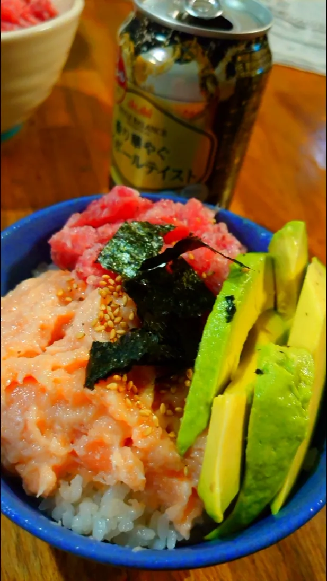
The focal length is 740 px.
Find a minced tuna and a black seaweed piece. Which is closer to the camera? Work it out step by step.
Minced tuna: pixel (139, 209), depth ≈ 33.4 cm
Black seaweed piece: pixel (181, 250), depth ≈ 29.7 cm
Compare the depths: 29.7 < 33.4
Answer: black seaweed piece
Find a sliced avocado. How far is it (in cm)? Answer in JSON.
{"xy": [234, 421], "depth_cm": 24.7}
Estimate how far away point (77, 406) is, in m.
0.277
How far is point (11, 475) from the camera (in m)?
0.290
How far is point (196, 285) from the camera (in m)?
0.297
